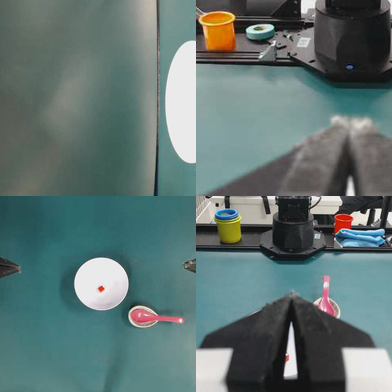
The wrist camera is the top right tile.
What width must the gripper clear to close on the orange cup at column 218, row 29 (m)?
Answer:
0.051
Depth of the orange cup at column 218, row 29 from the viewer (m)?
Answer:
0.846
